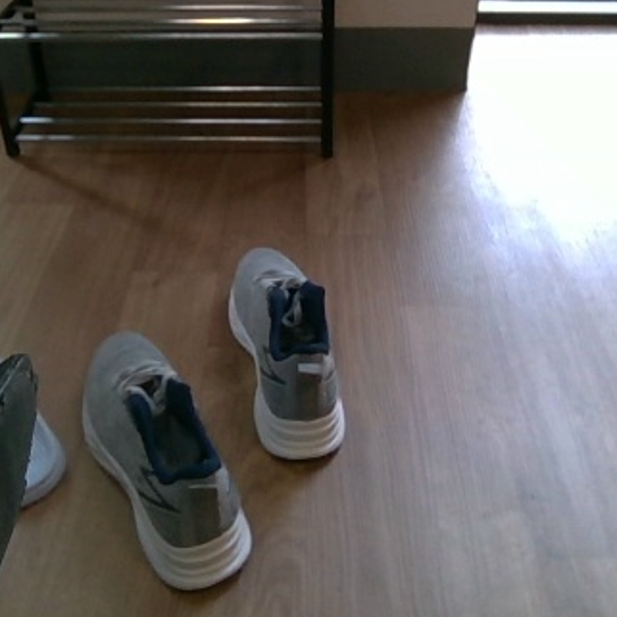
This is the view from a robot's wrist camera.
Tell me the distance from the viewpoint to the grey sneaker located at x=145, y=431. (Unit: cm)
57.4cm from the camera.
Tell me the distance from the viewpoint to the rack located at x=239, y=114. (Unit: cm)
132.6cm from the camera.
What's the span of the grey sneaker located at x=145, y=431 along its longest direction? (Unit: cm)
Around 22.4cm, longest side.
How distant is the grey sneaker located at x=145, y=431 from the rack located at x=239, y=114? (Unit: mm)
About 822mm, straight-line.
